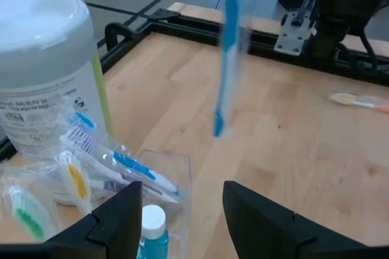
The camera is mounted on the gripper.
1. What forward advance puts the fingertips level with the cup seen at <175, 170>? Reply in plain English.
Ignoring sideways offset, the cup seen at <175, 170> is ahead of the fingertips along the gripper's pointing direction by 22.4 centimetres.
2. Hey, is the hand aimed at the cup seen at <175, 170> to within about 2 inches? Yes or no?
no
